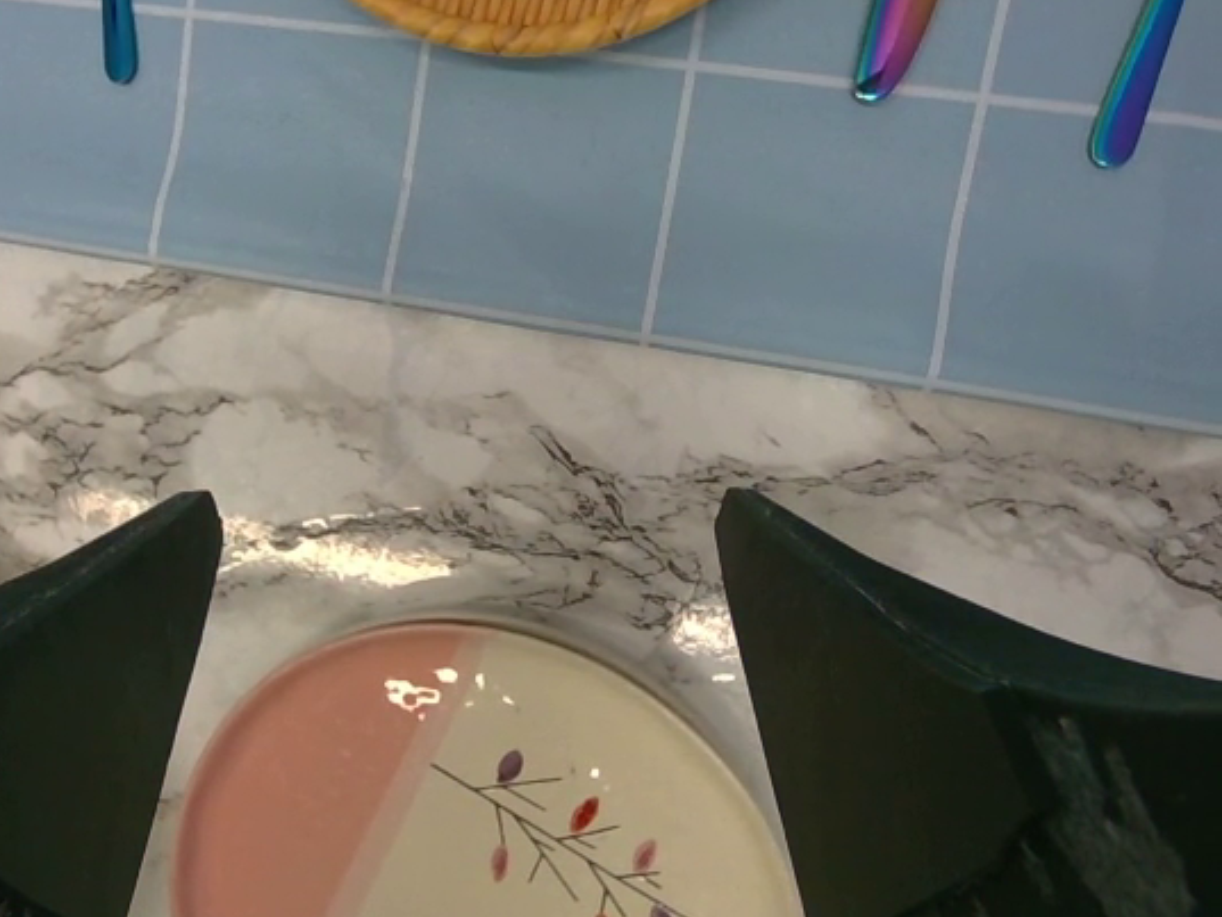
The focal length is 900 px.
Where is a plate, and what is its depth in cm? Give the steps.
Position in the image: (431, 777)
Edges: (194, 778), (733, 778)
Apparent size = 733 - 194 = 539 px
True size ≈ 17.7 cm
Distance = focal length * true size / apparent size = 900 * 17.7 / 539 = 29.6 cm
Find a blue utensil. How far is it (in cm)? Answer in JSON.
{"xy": [117, 12], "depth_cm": 29.7}
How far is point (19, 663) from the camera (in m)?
0.089
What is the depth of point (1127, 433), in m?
0.254
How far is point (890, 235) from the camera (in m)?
0.258
